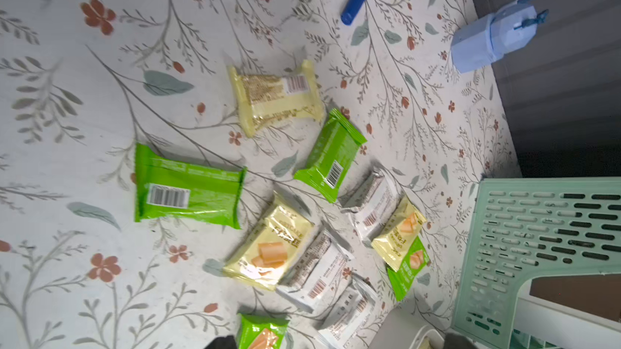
Operator: To grab the bright green cookie packet located at column 416, row 259, should the gripper move toward the right or left side of the image?
Robot: right
Operator: If you stood in front of the camera looking at it, would the bright green cookie packet located at column 416, row 259 be on your right?
Robot: no
Operator: If you crop this photo a little at a time from the bottom edge, which of the bright green cookie packet located at column 416, row 259 or the pale yellow pillow-shaped foil packet located at column 273, row 98 gets cut off first?
Robot: the bright green cookie packet
Operator: Suppose the pale yellow pillow-shaped foil packet located at column 273, row 98 and the bright green cookie packet located at column 416, row 259 traded spots. Would the pale yellow pillow-shaped foil packet located at column 273, row 98 then be farther from the camera than the bright green cookie packet located at column 416, row 259?
Robot: yes
